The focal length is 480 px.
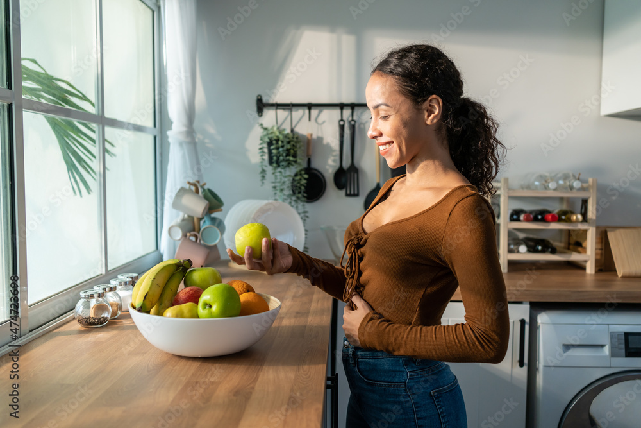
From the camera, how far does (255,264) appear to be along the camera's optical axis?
1.05 metres

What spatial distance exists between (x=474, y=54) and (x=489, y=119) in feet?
4.76

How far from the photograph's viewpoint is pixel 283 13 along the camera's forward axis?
2330mm

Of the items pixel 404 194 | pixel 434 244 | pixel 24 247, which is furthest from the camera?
pixel 24 247

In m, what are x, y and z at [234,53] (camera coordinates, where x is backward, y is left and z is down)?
(-2.35, 0.42, -0.79)

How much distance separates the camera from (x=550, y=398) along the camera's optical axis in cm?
178

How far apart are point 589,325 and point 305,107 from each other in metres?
1.54

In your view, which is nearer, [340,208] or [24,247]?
[24,247]

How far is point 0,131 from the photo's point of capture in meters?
1.16

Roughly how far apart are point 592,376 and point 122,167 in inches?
78.3

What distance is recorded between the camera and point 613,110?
219 centimetres

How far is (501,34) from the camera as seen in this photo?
230cm

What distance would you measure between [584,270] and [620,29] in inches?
42.7

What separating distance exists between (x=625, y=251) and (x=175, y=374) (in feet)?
6.51

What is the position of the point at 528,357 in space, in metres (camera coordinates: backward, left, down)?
(-1.82, -0.80, 0.55)

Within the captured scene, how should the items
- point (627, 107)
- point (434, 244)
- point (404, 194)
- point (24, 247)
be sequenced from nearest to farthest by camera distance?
point (434, 244) < point (404, 194) < point (24, 247) < point (627, 107)

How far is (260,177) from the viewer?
93.7 inches

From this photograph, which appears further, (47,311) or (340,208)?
(340,208)

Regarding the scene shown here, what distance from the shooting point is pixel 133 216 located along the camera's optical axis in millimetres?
2059

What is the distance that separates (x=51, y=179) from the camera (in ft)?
4.63

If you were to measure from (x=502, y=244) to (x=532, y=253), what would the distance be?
16 centimetres

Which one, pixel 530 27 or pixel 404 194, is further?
pixel 530 27

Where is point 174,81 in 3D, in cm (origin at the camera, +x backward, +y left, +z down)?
(-213, 66, -59)
